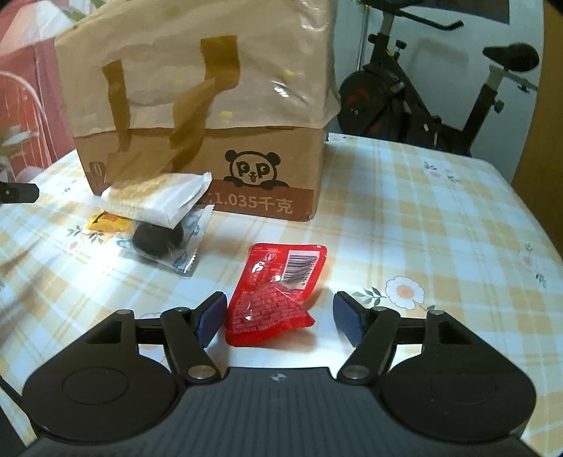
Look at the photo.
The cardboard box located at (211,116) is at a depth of 18.3 centimetres.
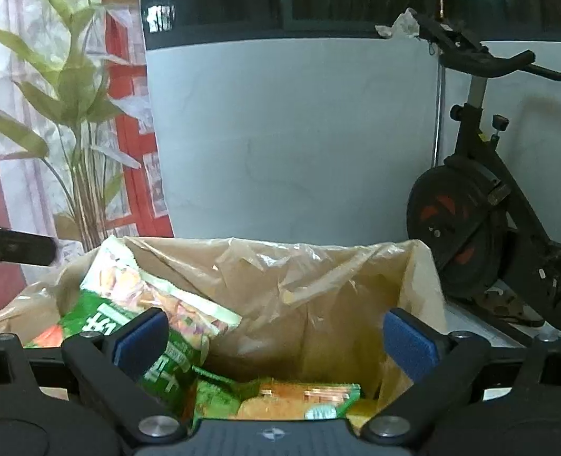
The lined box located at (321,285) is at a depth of 31.6 centimetres.
